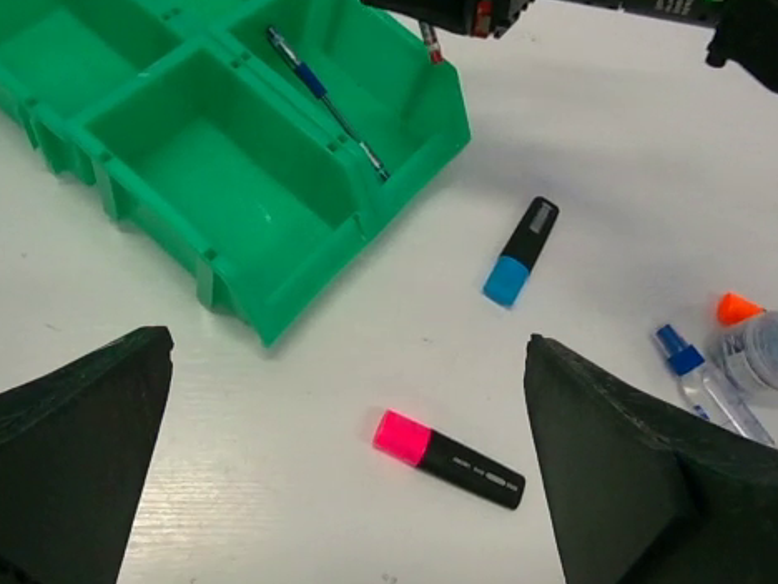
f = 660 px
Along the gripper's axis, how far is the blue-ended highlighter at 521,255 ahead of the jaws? 25.1 cm
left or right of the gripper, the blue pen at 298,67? left
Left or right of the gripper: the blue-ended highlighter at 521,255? right
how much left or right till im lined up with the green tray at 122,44 left by 19.1 cm
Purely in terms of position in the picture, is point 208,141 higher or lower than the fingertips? higher
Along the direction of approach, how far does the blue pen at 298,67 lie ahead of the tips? 36.2 cm
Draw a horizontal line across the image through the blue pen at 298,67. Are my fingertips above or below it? below
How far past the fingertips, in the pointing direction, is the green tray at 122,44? 37.5 cm
